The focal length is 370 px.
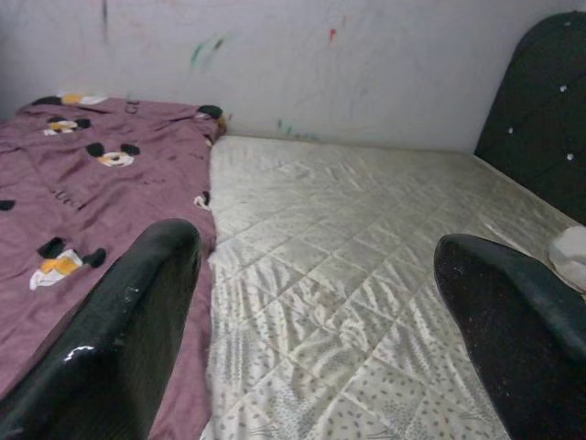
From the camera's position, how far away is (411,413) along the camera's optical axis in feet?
1.69

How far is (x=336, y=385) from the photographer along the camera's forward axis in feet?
1.76

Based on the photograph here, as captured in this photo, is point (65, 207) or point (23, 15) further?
point (23, 15)

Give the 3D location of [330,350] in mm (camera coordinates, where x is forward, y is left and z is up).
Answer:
(589, -56, -206)

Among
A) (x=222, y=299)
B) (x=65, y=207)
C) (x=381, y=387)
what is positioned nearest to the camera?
(x=381, y=387)

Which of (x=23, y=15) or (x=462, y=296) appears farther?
(x=23, y=15)

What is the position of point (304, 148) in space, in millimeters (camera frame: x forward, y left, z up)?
(1364, -35, 263)

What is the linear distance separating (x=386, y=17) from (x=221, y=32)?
56.7 cm

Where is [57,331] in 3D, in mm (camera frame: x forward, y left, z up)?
(60, 39, -18)

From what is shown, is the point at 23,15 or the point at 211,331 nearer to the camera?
the point at 211,331

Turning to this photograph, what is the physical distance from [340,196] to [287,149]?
35.9cm

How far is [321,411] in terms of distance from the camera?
1.640 feet

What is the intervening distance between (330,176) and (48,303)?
2.703ft

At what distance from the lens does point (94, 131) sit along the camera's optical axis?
107.9cm

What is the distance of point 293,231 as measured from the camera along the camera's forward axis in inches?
34.33

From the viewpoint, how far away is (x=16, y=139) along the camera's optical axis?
0.99 m

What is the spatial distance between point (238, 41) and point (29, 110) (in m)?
0.68

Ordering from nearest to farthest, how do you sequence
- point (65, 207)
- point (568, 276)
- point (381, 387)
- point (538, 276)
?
point (538, 276)
point (381, 387)
point (65, 207)
point (568, 276)

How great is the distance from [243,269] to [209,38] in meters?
0.87

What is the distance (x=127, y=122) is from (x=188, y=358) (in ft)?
2.99

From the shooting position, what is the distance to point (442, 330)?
66.3 cm

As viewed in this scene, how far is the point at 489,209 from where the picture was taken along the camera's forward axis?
115.1cm

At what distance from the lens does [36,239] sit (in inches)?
27.13
